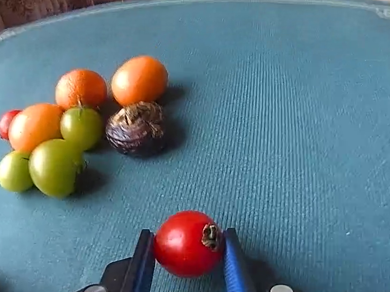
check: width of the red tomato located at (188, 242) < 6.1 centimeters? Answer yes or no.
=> Yes
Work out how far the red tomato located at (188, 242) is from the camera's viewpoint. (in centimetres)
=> 10.6
